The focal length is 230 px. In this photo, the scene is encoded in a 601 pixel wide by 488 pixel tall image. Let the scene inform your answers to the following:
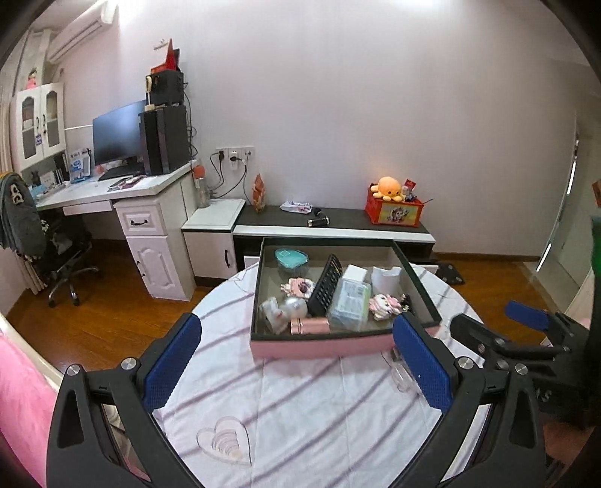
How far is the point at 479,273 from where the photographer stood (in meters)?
1.57

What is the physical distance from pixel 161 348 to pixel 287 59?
1458mm

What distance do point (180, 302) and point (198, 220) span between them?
52.5 cm

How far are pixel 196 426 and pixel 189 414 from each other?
19 mm

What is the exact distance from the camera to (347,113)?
1191 millimetres

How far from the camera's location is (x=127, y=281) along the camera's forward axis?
4.518 ft

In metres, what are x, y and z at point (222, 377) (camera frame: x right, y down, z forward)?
(-0.098, 0.176, 0.268)

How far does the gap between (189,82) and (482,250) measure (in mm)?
2752

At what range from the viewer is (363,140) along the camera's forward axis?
1.28 m

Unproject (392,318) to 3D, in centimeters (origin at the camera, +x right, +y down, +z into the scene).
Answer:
(16.9, 12.3, 36.2)

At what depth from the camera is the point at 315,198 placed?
1.50 metres

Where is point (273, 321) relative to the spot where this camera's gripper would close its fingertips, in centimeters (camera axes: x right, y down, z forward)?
(-3.0, 7.0, 18.5)

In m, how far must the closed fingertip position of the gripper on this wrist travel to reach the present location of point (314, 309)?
0.23

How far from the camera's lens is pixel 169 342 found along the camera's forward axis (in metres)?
0.08

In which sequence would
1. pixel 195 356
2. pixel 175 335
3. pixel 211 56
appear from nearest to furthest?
pixel 175 335, pixel 195 356, pixel 211 56

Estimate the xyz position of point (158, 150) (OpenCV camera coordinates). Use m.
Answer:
(-0.717, -0.510, 0.987)

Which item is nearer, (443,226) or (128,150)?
(128,150)

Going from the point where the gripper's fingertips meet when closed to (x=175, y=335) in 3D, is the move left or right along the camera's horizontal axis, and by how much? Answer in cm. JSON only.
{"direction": "left", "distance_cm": 5.1}

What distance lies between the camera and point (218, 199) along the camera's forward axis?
1490 mm

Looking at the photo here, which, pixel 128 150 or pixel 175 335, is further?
pixel 128 150

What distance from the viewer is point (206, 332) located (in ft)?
1.08

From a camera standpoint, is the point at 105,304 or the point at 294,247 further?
the point at 105,304

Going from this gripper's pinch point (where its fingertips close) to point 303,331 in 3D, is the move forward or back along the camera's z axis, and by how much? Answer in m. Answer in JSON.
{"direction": "forward", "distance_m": 0.160}

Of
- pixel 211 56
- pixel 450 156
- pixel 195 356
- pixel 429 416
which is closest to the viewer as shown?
pixel 429 416

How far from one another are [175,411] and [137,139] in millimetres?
1516

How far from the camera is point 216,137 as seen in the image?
4.169ft

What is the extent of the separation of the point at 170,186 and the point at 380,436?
125.1 cm
